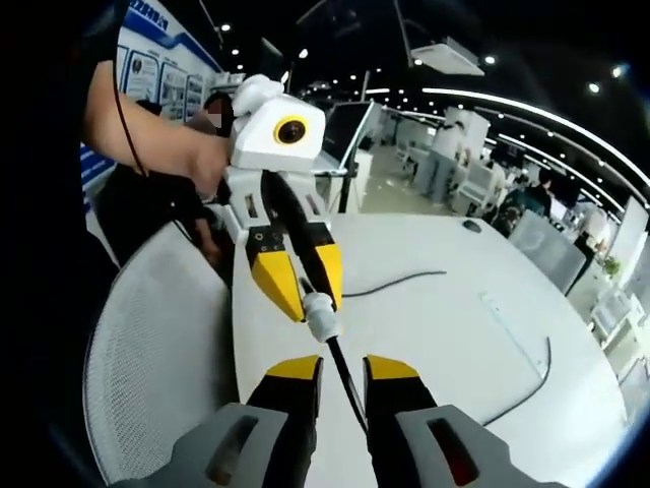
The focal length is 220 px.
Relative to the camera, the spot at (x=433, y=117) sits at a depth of 436.2 centimeters.
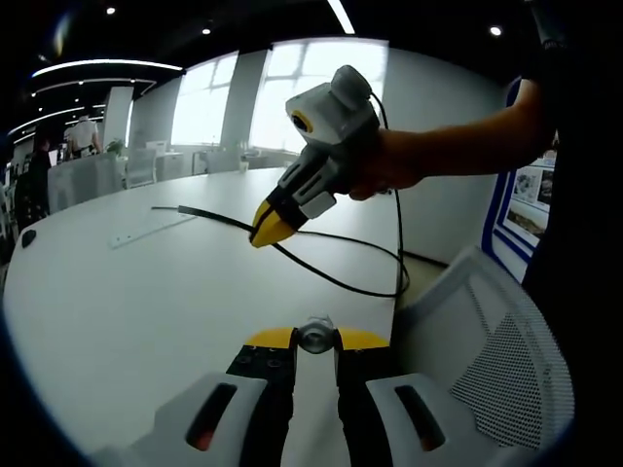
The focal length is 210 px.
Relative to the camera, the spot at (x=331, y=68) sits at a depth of 211.3 centimeters.
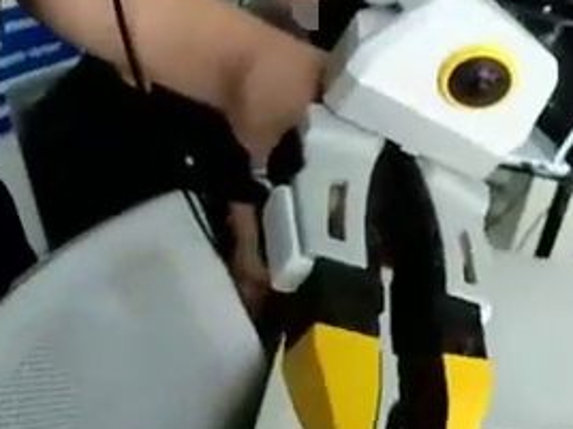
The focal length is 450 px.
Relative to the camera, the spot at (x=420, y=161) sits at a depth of 17.0 centimeters.
